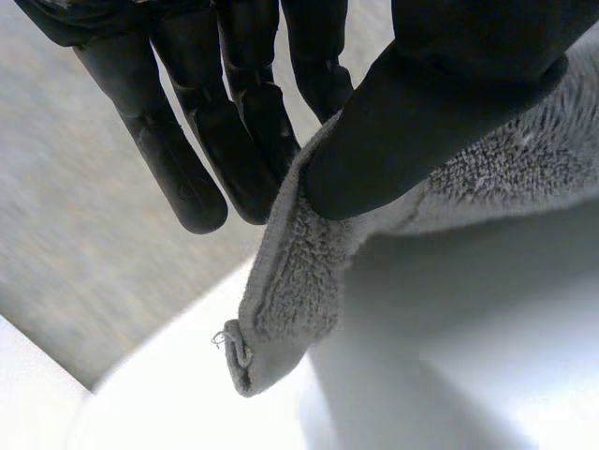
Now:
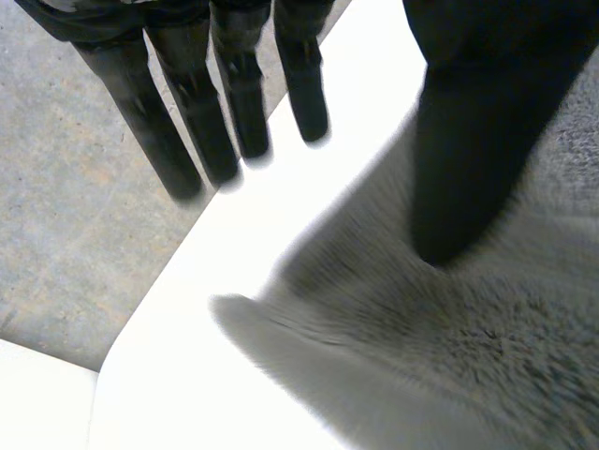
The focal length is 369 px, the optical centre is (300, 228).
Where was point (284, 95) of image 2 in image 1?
hidden
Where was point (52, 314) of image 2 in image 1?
[74, 327]
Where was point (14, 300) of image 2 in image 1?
[49, 305]
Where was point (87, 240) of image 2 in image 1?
[126, 271]
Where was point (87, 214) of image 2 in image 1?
[134, 250]
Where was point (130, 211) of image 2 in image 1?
[170, 257]
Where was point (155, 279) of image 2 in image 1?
[170, 322]
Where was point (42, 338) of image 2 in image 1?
[57, 345]
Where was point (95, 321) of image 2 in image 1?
[107, 343]
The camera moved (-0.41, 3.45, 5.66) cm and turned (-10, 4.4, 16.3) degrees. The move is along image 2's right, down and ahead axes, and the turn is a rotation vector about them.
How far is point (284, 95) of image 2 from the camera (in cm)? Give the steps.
In image 1: hidden, so can't triangulate
Estimated depth ~ 58.3 cm
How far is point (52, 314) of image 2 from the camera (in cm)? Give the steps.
In image 1: (74, 327)
Lens distortion: small
Without the rotation = (74, 327) rotated by (10, -4.4, -16.3) degrees = (74, 327)
Shift in x = 74 - 52 = 22 px
Pixels from centre = 74 - 300 = -226 px
Depth = (focal length * move right - pixels from centre * move ahead) / shift = (369 * (-0.41) - (-226) * 5.66) / 22 = (-151.29 - (-1279.16)) / 22 = 1127.87 / 22 = 51.3 cm
